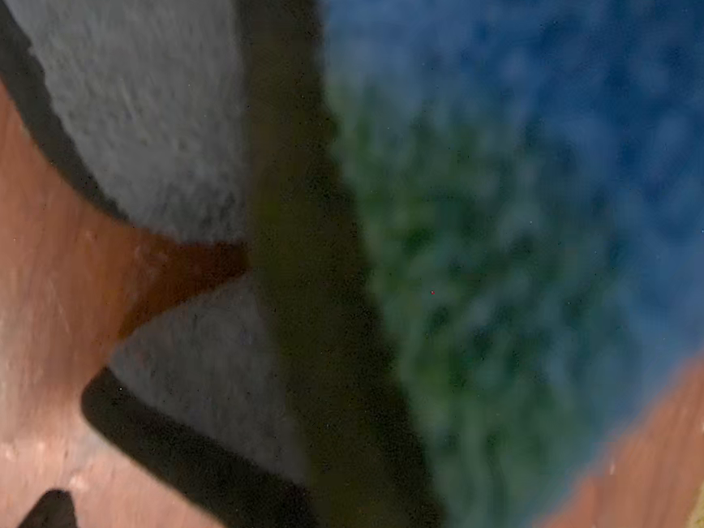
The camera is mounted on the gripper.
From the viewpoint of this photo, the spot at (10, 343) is 103 mm away.
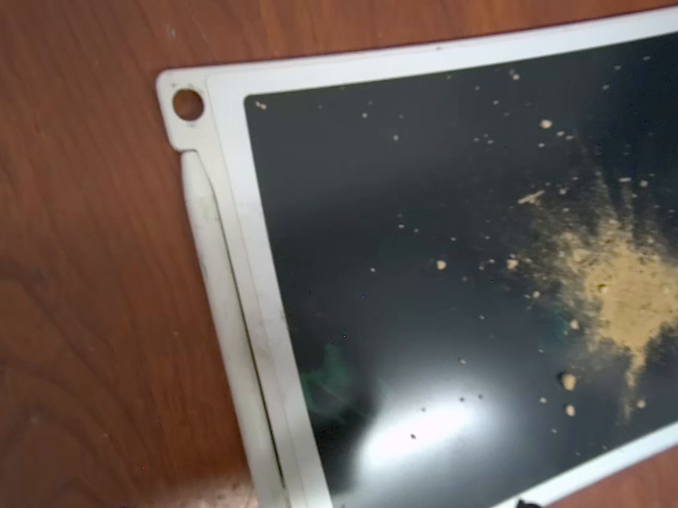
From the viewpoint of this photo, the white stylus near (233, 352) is 122 mm away.
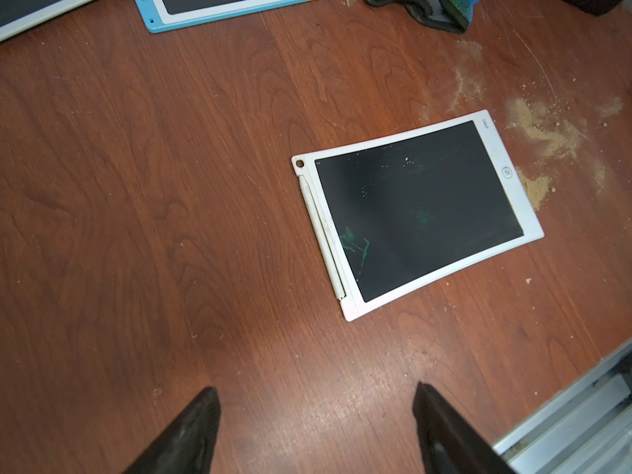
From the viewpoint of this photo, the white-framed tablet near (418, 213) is 278 mm away.
